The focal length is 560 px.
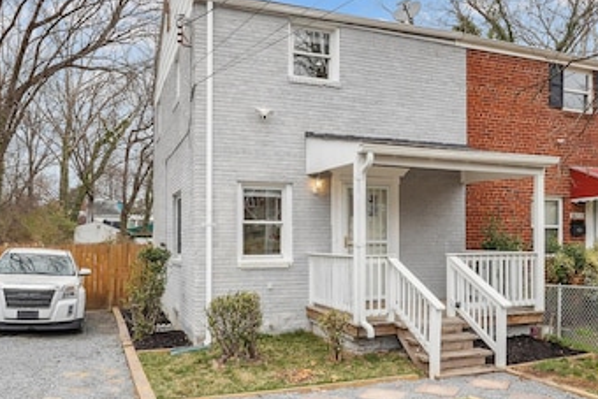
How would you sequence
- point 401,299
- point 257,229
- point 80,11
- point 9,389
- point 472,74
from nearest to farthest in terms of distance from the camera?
point 9,389
point 401,299
point 257,229
point 472,74
point 80,11

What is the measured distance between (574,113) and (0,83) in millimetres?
16885

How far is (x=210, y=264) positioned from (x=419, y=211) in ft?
13.3

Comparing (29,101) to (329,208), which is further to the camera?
(29,101)

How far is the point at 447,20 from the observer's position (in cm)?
1869

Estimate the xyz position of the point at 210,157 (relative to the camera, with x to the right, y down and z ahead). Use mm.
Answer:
(-1445, -670, 9567)

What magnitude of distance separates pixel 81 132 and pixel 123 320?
19545mm

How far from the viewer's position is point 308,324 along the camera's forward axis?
32.1 ft

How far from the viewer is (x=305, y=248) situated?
993 centimetres

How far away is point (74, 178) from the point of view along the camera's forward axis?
32262 mm

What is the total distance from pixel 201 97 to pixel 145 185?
2420 centimetres

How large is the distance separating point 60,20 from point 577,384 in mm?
18259

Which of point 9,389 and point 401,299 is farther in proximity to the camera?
point 401,299

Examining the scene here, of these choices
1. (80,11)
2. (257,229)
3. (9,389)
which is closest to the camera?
(9,389)

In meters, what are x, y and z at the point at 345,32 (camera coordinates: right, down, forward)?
(0.89, -3.04, 10.65)

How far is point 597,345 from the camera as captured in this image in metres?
8.44

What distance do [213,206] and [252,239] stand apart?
0.89m

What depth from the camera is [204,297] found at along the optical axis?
30.8 feet

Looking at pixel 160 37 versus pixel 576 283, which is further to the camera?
pixel 160 37

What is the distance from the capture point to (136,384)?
6893 millimetres

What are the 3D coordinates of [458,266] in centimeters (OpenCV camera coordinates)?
(253, 107, 871)

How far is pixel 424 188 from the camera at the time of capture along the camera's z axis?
10.7m

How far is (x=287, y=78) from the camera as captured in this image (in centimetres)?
1020
